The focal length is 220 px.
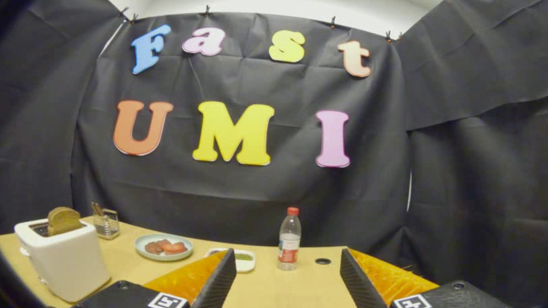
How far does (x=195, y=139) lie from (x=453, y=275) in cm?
135.8

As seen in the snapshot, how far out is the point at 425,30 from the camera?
0.768 meters

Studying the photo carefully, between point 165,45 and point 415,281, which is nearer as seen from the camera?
point 415,281

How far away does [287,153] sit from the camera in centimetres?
100.4

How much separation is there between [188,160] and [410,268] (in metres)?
1.252

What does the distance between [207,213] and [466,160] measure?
1153mm

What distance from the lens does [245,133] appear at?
100.5cm

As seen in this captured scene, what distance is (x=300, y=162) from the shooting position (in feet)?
3.273

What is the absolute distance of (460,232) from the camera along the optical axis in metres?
0.558

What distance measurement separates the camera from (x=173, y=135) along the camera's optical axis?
96.7cm

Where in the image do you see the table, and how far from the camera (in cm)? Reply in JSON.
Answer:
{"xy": [278, 299], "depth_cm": 41.1}

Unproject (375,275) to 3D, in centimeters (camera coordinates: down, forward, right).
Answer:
(8.1, 9.5, 5.6)

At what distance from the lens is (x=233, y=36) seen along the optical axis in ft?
3.391

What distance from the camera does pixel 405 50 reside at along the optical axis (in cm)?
97.4

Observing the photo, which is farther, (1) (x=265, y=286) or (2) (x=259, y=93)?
(2) (x=259, y=93)

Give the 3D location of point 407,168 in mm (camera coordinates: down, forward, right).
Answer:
(84, 961, 680)

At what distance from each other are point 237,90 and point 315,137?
0.464 m

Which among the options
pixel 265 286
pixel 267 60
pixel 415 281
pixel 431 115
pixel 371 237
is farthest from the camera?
pixel 267 60
